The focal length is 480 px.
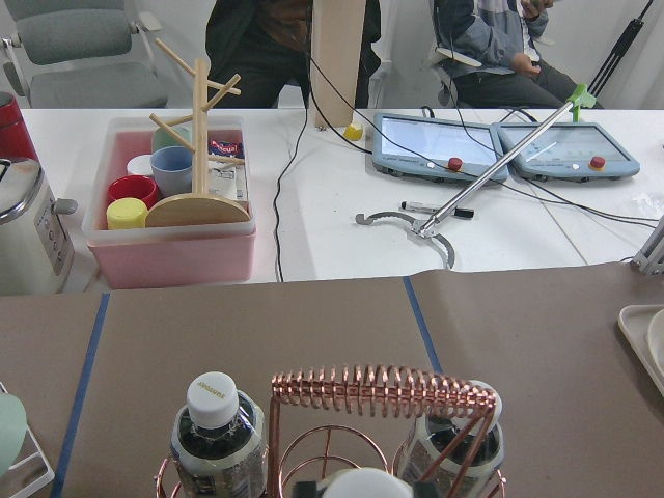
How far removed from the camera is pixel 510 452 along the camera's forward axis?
0.51 m

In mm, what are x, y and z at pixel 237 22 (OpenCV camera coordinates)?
(-253, -609, 1279)

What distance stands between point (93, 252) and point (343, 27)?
2.259 ft

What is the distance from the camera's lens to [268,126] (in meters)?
1.16

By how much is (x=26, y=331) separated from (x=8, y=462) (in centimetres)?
23.6

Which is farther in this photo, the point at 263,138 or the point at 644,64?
the point at 644,64

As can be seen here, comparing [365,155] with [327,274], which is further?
[365,155]

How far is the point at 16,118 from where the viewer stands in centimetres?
71.7

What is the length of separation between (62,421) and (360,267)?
1.638 feet

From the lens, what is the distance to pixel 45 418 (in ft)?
1.62

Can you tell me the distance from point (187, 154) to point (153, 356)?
1.232ft

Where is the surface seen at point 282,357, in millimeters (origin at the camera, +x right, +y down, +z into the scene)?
(-59, 125, 572)

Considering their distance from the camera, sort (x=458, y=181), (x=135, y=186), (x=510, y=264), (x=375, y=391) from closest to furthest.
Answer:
(x=375, y=391) < (x=135, y=186) < (x=510, y=264) < (x=458, y=181)

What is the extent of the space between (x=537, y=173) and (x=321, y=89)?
52.0cm

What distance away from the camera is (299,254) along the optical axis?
851 millimetres

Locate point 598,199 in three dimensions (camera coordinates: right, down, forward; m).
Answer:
(0.577, -0.113, 1.048)

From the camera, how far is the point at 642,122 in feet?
4.40

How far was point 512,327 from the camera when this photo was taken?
634 millimetres

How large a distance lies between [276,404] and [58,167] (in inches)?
38.26

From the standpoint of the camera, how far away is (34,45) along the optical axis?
73.21 inches

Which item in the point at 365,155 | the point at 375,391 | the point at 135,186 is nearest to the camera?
the point at 375,391

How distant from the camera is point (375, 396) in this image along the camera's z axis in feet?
0.63

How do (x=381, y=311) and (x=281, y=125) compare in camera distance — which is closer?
(x=381, y=311)
